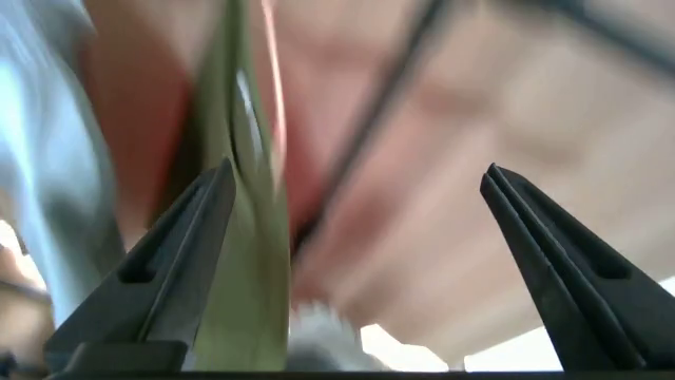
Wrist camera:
Is the surface at (323, 42) in excess of 200 mm from the lens?
1: No 2: Yes
-> 2
Please report the distance between the lens and the surface at (619, 27).
1: 993 mm 2: 433 mm 3: 1504 mm 4: 656 mm
-> 2
What distance separates the surface at (323, 53) from the surface at (378, 72)?
1: 147 mm 2: 83 mm
-> 2
